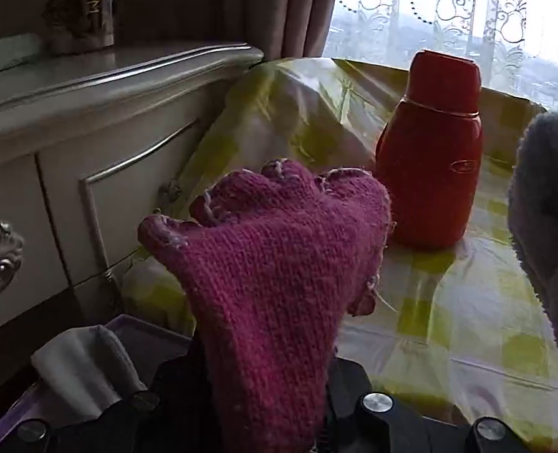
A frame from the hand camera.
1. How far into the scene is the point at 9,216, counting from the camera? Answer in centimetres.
27.2 centimetres
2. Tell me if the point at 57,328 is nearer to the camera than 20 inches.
Yes
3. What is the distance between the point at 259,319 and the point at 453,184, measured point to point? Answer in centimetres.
39.5 centimetres
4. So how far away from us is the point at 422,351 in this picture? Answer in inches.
11.9 inches
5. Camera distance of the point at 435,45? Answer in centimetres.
67.9 centimetres
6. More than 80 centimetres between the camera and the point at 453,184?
No
